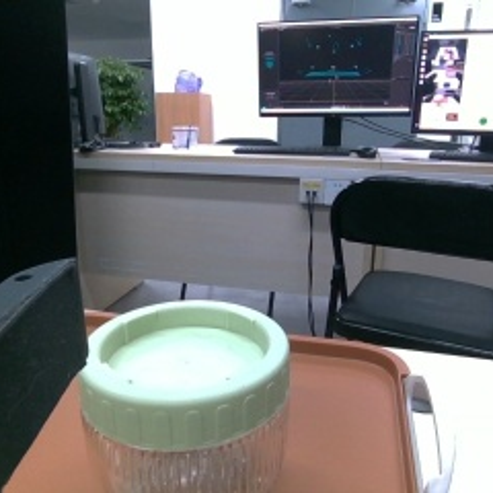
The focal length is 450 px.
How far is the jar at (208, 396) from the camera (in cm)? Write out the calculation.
True span ≈ 7.0 cm
Edge pixels: (81, 396), (288, 396)
Span in pixels = 288 - 81 = 207 px
Distance from the camera = focal length * true span / span in pixels = 450 * 7.0 / 207 = 15.2 cm
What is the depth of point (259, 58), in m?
1.75
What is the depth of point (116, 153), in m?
1.65
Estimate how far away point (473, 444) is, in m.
0.34
